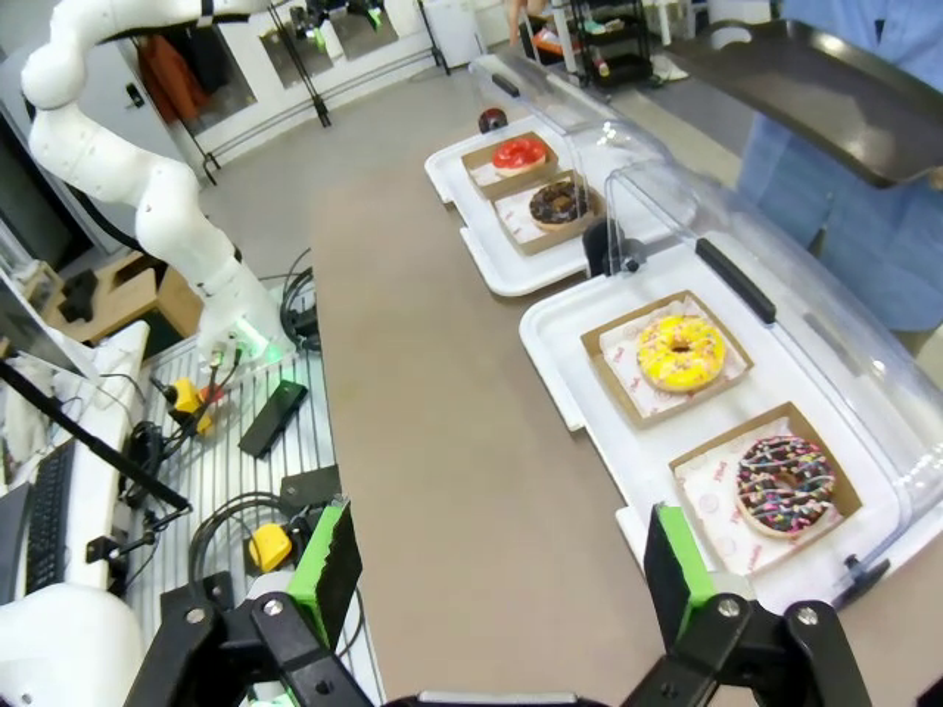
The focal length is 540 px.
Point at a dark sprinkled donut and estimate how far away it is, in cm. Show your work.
Location: (562, 202)
Opposite edges: (530, 213), (586, 194)
Span in pixels = √((586 − 530)² + (213 − 194)²) = 59 px
Real span ≈ 8.6 cm
Distance = focal length × real span ÷ span in pixels = 540 × 8.6 ÷ 59 = 78.7 cm
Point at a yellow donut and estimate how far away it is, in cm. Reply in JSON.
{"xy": [679, 346], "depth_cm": 52.9}
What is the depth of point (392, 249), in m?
0.842
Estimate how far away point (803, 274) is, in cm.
36.2
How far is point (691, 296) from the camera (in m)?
0.566
